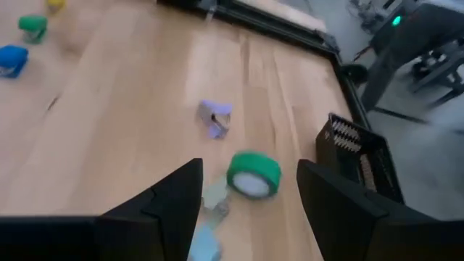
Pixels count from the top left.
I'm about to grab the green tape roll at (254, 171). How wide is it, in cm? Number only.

5.8

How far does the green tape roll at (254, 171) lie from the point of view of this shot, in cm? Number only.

25.4

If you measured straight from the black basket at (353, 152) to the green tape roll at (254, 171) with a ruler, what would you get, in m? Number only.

0.237

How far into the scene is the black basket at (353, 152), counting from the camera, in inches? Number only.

15.8

